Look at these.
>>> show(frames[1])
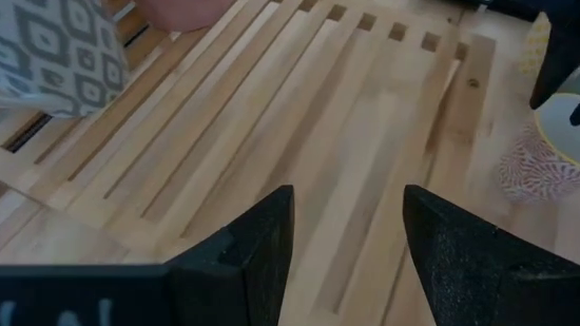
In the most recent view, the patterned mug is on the right.
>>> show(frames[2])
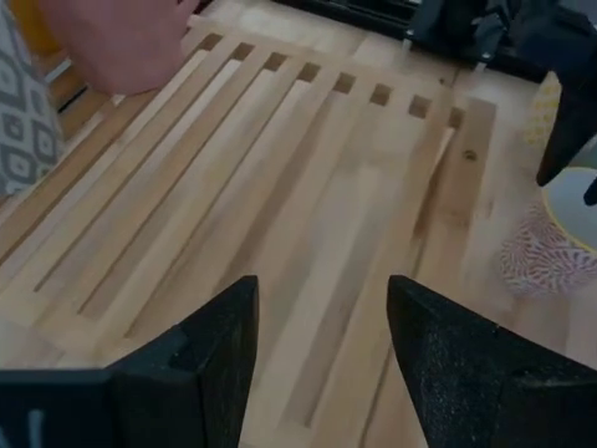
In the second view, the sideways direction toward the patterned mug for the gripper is right.
